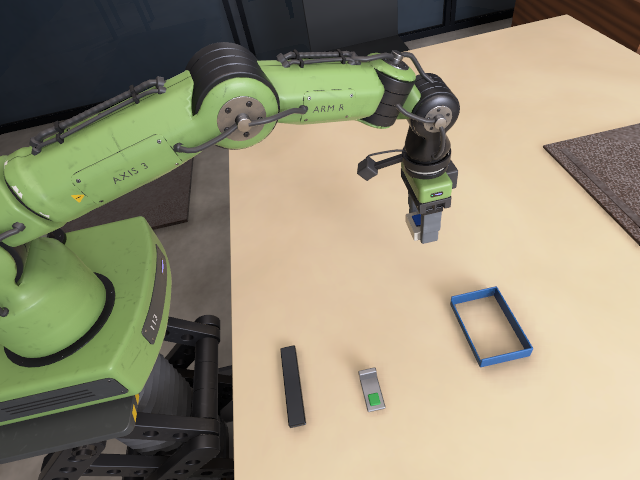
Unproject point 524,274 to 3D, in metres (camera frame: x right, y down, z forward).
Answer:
(0.366, 0.062, 0.722)

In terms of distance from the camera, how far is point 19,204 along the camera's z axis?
0.396m

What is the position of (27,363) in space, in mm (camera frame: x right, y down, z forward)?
(-370, 156, 511)

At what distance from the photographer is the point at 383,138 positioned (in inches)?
41.95

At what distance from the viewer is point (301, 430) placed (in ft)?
1.970

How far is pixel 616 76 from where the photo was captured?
3.588 ft

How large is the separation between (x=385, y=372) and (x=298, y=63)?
0.467m

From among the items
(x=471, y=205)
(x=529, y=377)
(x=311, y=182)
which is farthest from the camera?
(x=311, y=182)

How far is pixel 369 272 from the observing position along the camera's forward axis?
30.60 inches

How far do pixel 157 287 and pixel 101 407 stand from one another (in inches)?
6.89

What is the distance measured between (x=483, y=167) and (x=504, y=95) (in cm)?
32.5

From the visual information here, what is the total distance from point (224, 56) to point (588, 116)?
0.970 m

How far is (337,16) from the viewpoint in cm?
198.5

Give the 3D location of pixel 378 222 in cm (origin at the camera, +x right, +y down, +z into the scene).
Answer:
(12.5, -3.7, 86.3)

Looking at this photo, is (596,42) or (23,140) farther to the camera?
(23,140)

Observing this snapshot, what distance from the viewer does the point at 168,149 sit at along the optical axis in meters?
0.408

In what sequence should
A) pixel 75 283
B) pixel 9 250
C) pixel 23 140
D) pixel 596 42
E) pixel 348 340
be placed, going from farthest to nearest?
pixel 23 140 → pixel 596 42 → pixel 348 340 → pixel 75 283 → pixel 9 250

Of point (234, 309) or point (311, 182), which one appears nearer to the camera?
point (234, 309)

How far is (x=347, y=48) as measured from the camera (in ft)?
6.829

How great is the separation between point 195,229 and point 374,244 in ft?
4.742

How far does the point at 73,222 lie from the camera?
2.209 meters

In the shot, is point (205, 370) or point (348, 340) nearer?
point (348, 340)

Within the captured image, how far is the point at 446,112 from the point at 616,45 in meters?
1.092
